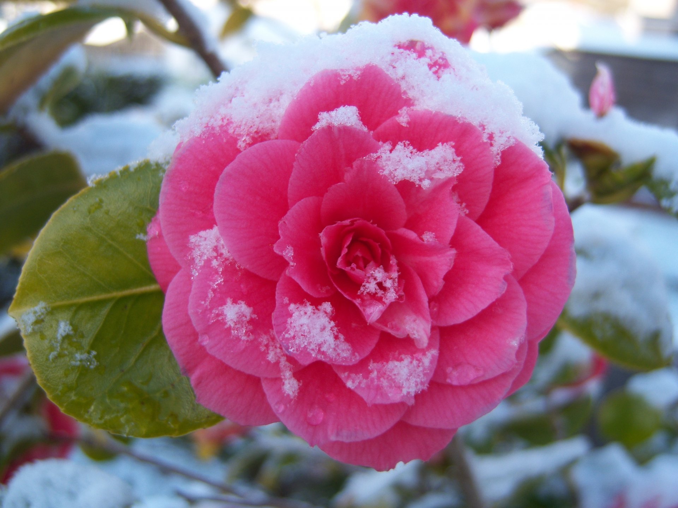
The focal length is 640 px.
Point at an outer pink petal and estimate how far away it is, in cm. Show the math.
Location: (551, 274)
Opposite edges: (537, 338), (557, 186)
Apparent size = sqrt((557 - 537)**2 + (338 - 186)**2) = 153 px
Real size ~ 3.0 cm
Depth = focal length * real size / apparent size = 640 * 3.0 / 153 = 12.5 cm
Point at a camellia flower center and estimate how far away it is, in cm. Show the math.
Location: (362, 265)
Opposite edges: (339, 223), (385, 308)
Apparent size = sqrt((385 - 339)**2 + (308 - 223)**2) = 97 px
Real size ~ 1.9 cm
Depth = focal length * real size / apparent size = 640 * 1.9 / 97 = 12.5 cm
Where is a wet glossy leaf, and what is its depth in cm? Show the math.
Location: (105, 314)
Opposite edges: (83, 190), (125, 434)
Apparent size = sqrt((125 - 83)**2 + (434 - 190)**2) = 248 px
Real size ~ 5.5 cm
Depth = focal length * real size / apparent size = 640 * 5.5 / 248 = 14.2 cm
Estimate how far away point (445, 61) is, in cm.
12.8
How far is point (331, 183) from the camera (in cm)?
12.5
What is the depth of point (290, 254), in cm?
12.0
